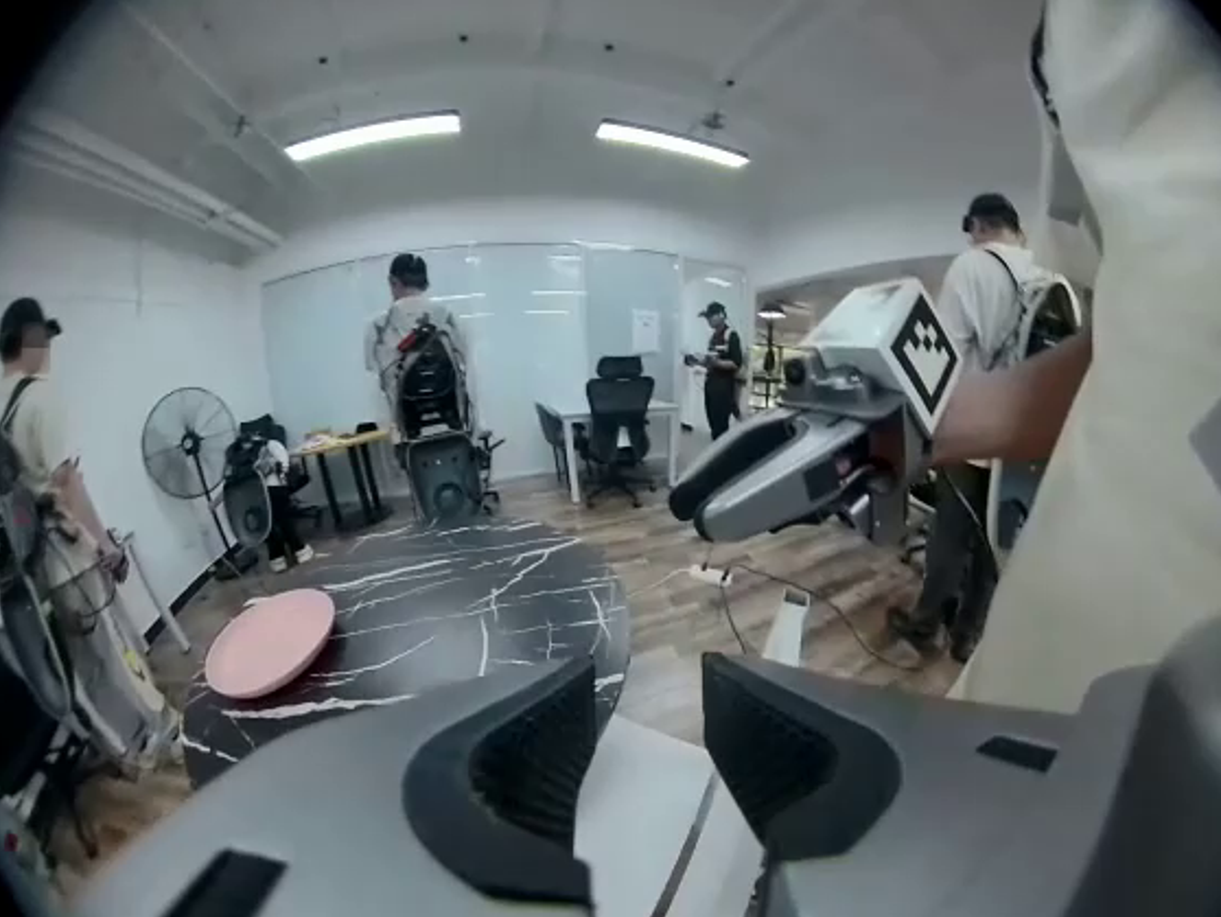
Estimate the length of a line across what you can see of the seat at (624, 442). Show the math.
Real size: about 44.8 cm
Opposite edges: (589, 442), (648, 442)
Apparent size = 648 - 589 = 59 px
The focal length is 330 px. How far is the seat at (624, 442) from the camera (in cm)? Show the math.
Distance = focal length * real size / apparent size = 330 * 44.8 / 59 = 250.6 cm
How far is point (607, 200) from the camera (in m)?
2.602
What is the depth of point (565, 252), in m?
2.702
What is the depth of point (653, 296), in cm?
314.8
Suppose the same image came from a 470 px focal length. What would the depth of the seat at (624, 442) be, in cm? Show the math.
Distance = focal length * real size / apparent size = 470 * 44.8 / 59 = 356.9 cm
